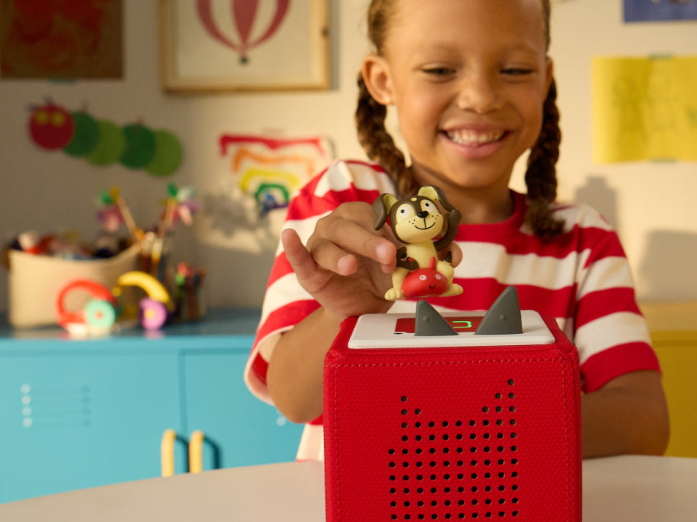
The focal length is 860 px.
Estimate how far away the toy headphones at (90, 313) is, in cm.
165.8
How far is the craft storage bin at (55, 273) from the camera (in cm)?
173.1
